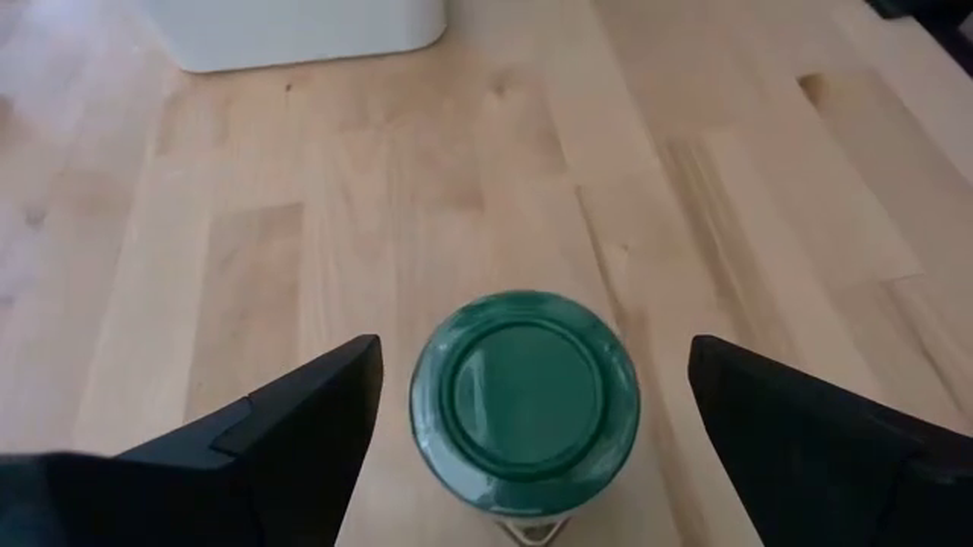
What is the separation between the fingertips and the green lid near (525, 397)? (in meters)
That's about 0.016 meters.

